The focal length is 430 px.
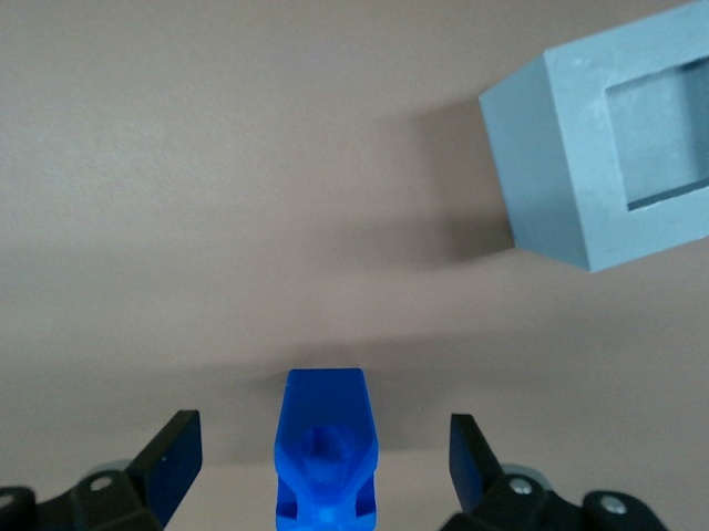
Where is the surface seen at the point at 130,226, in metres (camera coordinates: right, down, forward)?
(-0.130, -0.023, 0.240)

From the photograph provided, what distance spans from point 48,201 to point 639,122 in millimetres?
297

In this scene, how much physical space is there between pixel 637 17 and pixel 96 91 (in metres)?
0.301

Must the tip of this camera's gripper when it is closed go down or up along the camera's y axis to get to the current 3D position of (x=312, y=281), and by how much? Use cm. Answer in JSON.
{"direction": "up", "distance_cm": 4.4}

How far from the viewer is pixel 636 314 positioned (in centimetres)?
26.8

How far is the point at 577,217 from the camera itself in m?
0.175

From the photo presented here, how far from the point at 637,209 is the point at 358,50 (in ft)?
0.523

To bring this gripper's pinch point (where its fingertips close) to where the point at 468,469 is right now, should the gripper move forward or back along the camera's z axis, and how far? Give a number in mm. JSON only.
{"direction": "back", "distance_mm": 39}

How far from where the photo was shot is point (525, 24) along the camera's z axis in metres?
0.234

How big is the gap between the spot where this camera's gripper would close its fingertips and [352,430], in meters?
0.051

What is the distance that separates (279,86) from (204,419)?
0.666ft

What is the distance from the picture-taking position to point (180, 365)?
256 millimetres

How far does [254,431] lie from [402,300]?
125 millimetres

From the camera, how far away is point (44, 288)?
244 millimetres

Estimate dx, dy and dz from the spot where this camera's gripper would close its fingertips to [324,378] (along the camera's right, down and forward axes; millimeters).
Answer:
(-11, 13, 94)

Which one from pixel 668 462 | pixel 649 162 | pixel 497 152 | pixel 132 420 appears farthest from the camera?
pixel 668 462

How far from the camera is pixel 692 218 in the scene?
17.6cm

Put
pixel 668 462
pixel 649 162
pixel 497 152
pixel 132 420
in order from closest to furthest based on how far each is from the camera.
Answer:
pixel 649 162 < pixel 497 152 < pixel 132 420 < pixel 668 462

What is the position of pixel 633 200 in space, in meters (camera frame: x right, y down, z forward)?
(0.119, -0.028, 0.183)

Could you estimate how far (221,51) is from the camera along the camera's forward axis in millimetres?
227

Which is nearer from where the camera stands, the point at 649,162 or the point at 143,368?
the point at 649,162

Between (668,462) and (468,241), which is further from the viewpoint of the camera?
(668,462)

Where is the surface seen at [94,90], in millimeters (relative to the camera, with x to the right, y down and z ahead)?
(-142, -95, 227)

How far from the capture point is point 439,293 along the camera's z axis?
25.8 centimetres

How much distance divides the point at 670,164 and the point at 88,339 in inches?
12.37

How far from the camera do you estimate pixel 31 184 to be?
0.233 m

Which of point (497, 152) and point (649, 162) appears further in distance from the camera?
point (497, 152)
